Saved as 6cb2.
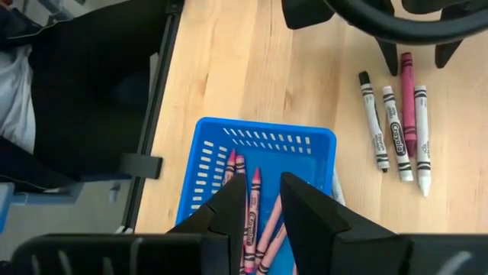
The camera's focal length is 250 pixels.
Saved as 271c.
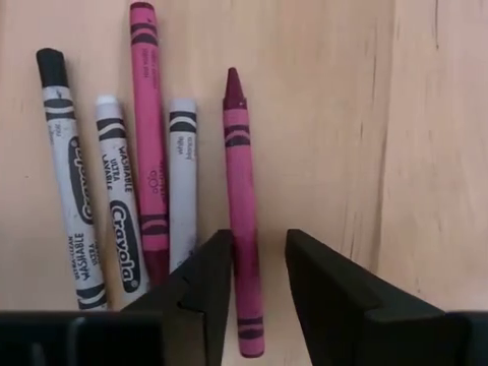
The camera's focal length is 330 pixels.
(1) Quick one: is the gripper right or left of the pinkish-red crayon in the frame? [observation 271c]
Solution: Right
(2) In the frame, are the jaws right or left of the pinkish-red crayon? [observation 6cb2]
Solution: Left
